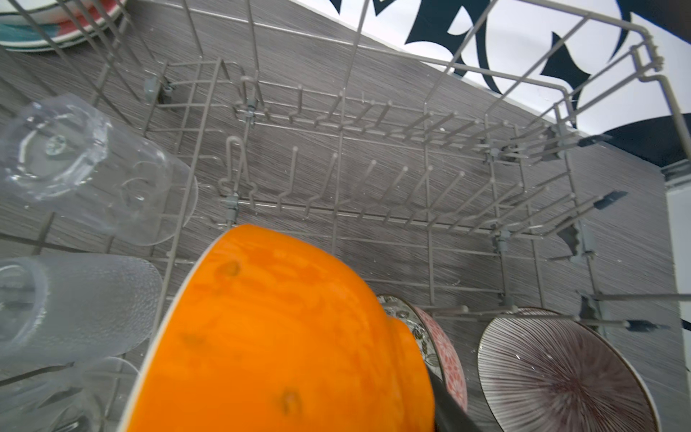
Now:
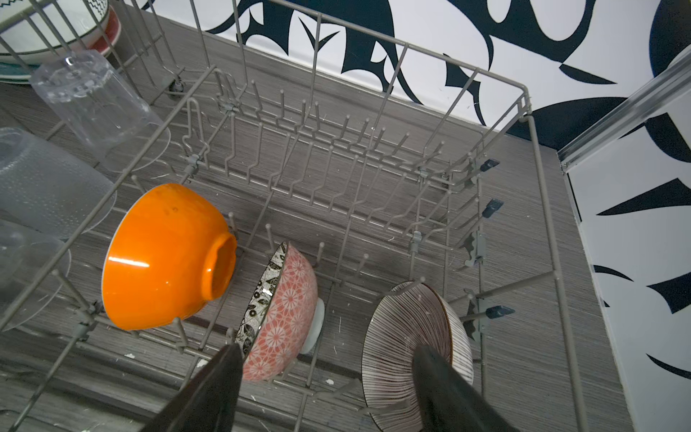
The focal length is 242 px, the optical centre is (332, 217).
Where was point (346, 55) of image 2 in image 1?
[415, 22]
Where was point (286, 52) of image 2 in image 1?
[337, 11]
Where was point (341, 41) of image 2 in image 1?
[413, 4]
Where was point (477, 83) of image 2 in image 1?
[585, 76]
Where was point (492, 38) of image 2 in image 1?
[635, 16]
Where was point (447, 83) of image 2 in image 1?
[543, 72]
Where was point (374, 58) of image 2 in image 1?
[453, 29]
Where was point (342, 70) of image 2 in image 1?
[406, 41]
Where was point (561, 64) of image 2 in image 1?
out of view
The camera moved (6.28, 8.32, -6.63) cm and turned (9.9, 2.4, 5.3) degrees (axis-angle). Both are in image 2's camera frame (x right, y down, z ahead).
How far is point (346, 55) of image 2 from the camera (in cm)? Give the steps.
Same point in image 1: (415, 22)
Lens distortion: small, but non-square pixels can throw off triangulation
Depth by eye: about 49.9 cm
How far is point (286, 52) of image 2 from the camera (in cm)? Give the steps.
Same point in image 1: (337, 11)
Lens distortion: small, but non-square pixels can throw off triangulation
Depth by eye: about 51.8 cm
